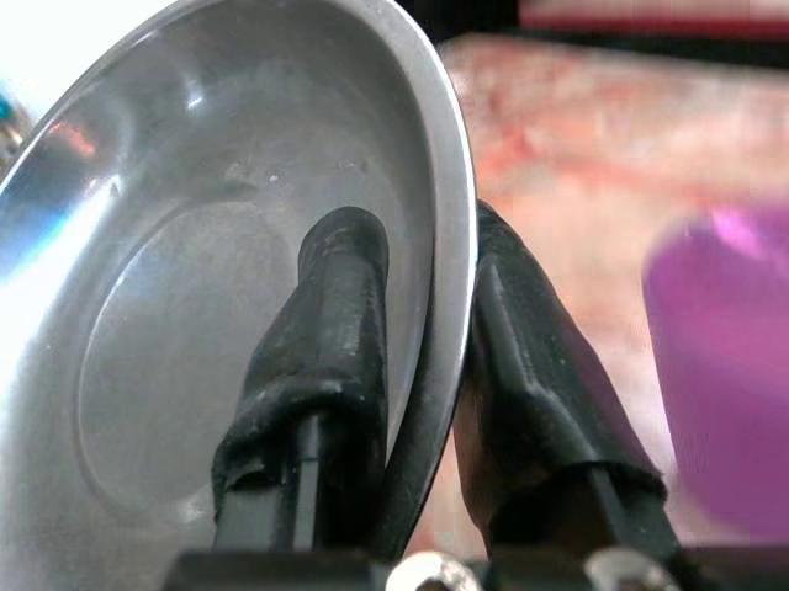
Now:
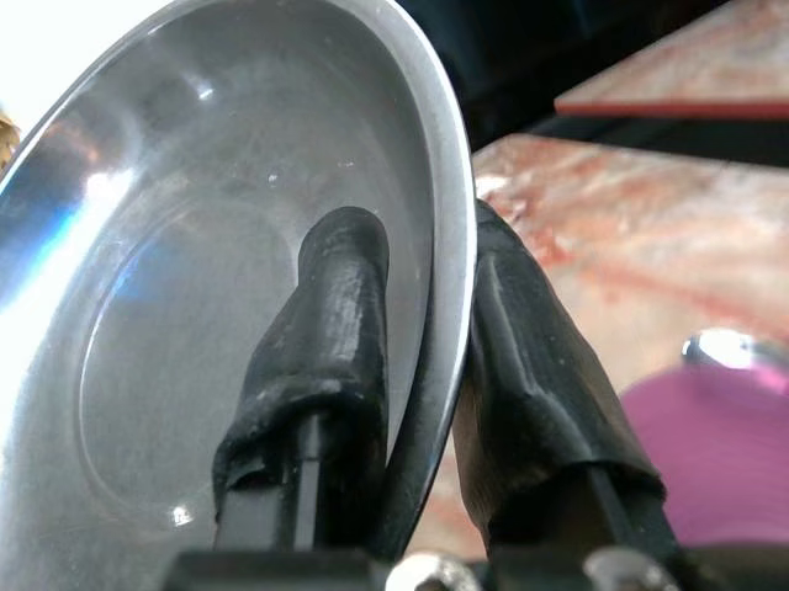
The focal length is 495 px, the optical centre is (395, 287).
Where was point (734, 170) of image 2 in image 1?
[713, 80]
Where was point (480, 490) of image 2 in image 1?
on the gripper
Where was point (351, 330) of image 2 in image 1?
moved
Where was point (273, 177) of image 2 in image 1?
moved
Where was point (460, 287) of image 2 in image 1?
moved
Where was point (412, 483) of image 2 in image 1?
on the gripper
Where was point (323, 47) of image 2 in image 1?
moved
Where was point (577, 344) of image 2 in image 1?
on the gripper
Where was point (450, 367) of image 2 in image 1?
moved
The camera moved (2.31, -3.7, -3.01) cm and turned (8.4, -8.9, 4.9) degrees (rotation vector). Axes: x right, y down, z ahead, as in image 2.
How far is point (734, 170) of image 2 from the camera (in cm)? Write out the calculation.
Same point in image 1: (713, 80)
Lens distortion: small
With the camera's turn undone = (713, 80) rotated by (-8.4, 8.9, -4.9) degrees = (794, 112)
Shift in x = 794 - 734 = 60 px
Pixels from centre = 794 - 395 = 399 px
Depth = (focal length * move right - pixels from centre * move ahead) / shift = (495 * 2.31 - 399 * (-3.01)) / 60 = (1143.45 - (-1200.99)) / 60 = 2344.44 / 60 = 39.1 cm
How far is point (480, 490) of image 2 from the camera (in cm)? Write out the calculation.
Same point in image 1: it moves with the camera, so can't triangulate
Depth by eye ~ 6.2 cm
